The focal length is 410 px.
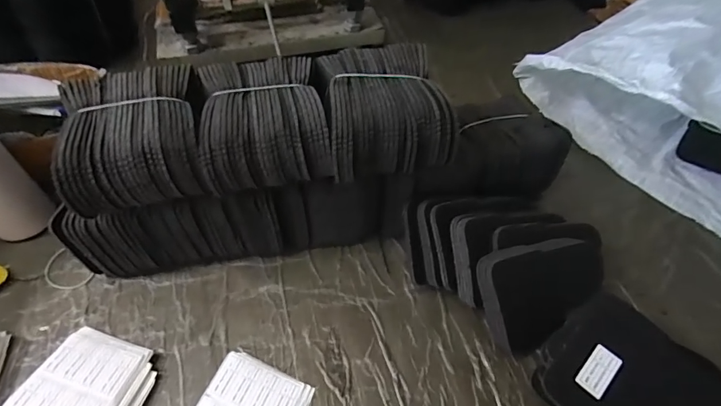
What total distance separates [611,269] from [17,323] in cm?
63.8

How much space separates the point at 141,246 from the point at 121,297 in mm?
66

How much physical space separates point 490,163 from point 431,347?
0.204m

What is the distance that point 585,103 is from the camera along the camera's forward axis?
0.618 metres

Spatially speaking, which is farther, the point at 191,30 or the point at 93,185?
the point at 191,30

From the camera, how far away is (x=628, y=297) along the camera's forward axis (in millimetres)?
449

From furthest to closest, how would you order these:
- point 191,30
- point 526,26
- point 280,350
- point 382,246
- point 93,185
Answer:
point 526,26 > point 191,30 > point 382,246 > point 280,350 > point 93,185

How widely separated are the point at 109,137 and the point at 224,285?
0.627ft

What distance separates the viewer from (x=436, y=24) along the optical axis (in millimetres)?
776

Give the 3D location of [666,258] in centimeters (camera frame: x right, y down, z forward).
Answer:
(35.5, 6.4, 47.7)

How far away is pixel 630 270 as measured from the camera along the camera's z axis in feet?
1.541

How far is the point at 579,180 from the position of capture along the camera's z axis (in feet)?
1.788

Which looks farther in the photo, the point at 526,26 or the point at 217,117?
the point at 526,26

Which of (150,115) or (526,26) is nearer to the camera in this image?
(150,115)

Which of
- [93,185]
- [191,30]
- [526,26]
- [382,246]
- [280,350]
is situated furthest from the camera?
[526,26]

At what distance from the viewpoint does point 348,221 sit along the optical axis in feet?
1.509

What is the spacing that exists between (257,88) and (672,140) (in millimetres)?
565

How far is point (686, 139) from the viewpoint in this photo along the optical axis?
0.550 m

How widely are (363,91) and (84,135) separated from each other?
0.244m

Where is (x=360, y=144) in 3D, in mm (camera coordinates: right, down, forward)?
(0, -53, 375)

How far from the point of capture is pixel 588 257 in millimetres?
427

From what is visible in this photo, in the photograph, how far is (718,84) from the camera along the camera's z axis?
47.9 centimetres

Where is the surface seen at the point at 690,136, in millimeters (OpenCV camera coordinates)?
(436, -88, 545)
